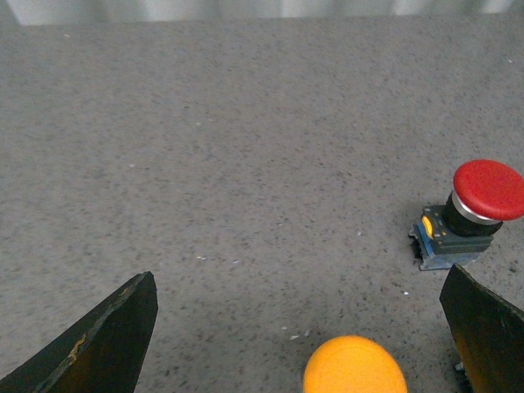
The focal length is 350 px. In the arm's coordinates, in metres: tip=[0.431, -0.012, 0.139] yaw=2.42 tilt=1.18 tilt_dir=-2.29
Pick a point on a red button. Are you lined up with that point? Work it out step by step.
Red button: at (489, 187)
Spot straight below the gripper: (275, 374)
Gap right in the image ~ 0.110 m
Gap up in the image ~ 0.074 m
Image right, in the arm's axes = (cos(yaw), sin(yaw)) = (cos(2.42), sin(2.42)) = (-0.751, 0.661)
Image up, in the arm's axes = (-sin(yaw), cos(yaw)) = (-0.661, -0.751)
Move = gap right * image right + gap up * image up = 0.110 * (-0.751, 0.661) + 0.074 * (-0.661, -0.751) = (-0.132, 0.017) m
Target = tip + move = (0.431, -0.012) + (-0.132, 0.017) = (0.299, 0.005) m
Distance to move = sqrt((-0.132)**2 + 0.017**2) = 0.133 m
Lined up (within 0.02 m)? 0.133 >= 0.02, so no
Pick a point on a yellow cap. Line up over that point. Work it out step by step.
Yellow cap: at (351, 376)
Spot straight below the gripper: (275, 374)
Gap right in the image ~ 0.024 m
Gap up in the image ~ -0.016 m
Image right, in the arm's axes = (cos(yaw), sin(yaw)) = (cos(2.42), sin(2.42)) = (-0.751, 0.661)
Image up, in the arm's axes = (-sin(yaw), cos(yaw)) = (-0.661, -0.751)
Move = gap right * image right + gap up * image up = 0.024 * (-0.751, 0.661) + (-0.016) * (-0.661, -0.751) = (-0.007, 0.028) m
Target = tip + move = (0.431, -0.012) + (-0.007, 0.028) = (0.424, 0.016) m
Distance to move = sqrt((-0.007)**2 + 0.028**2) = 0.029 m
Lined up already (within 0.02 m)? 0.029 >= 0.02, so no
